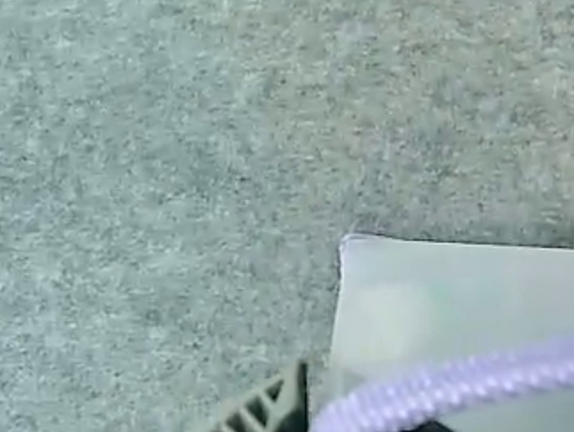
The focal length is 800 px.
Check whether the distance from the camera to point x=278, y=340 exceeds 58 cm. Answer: no
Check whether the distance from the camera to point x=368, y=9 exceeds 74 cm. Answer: no
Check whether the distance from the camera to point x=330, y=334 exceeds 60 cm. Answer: no
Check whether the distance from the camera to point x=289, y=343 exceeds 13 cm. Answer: yes
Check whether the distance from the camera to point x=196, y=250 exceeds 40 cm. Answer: no
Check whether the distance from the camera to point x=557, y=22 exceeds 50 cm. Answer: no
